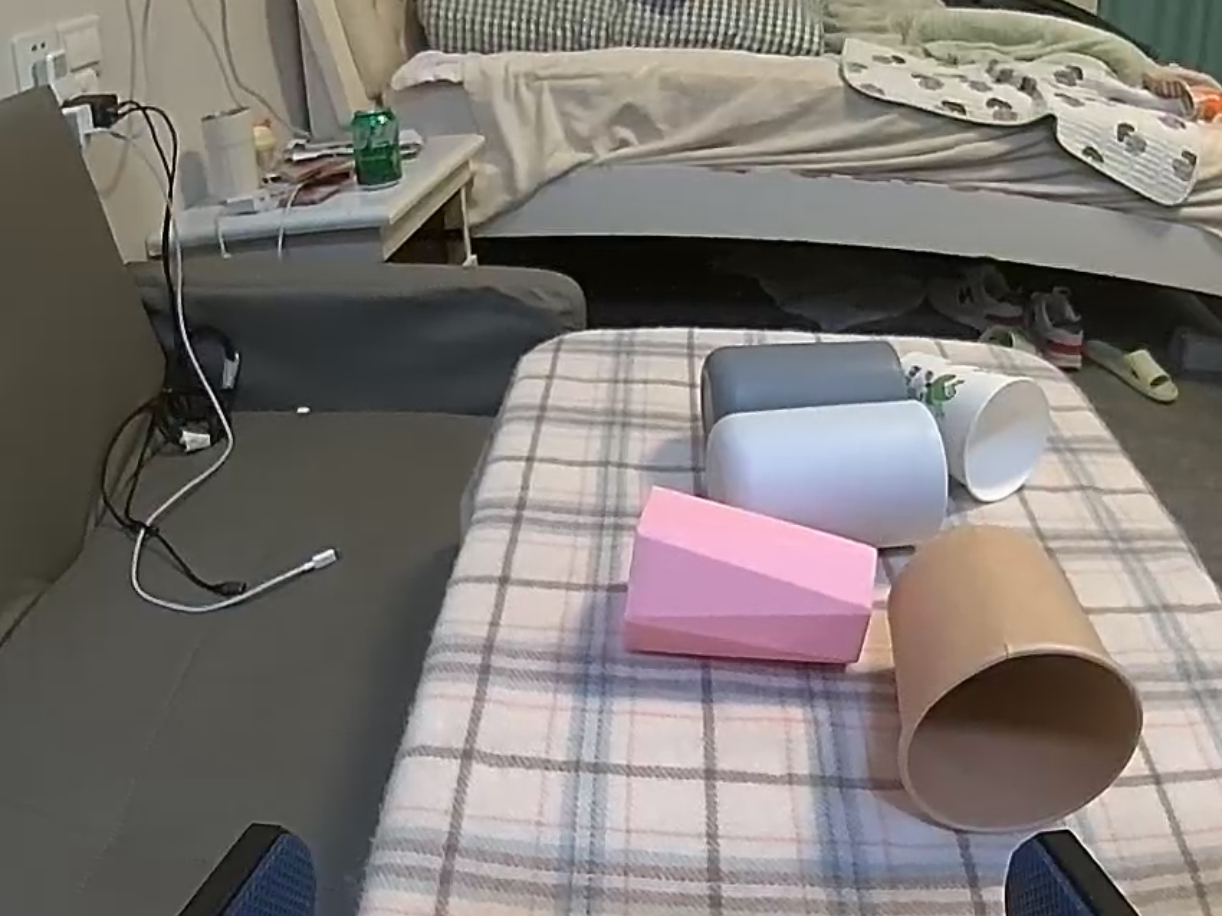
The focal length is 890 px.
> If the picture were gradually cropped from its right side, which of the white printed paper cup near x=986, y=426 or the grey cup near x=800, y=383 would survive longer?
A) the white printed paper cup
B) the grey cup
B) the grey cup
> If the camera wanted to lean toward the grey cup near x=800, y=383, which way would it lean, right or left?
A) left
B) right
B) right
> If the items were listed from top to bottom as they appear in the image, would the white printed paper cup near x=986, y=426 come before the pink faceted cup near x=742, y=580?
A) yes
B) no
A) yes
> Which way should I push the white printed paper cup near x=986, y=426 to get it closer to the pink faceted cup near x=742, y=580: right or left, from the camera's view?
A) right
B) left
B) left
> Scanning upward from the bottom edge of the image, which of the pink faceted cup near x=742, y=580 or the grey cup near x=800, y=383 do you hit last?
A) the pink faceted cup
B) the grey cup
B) the grey cup
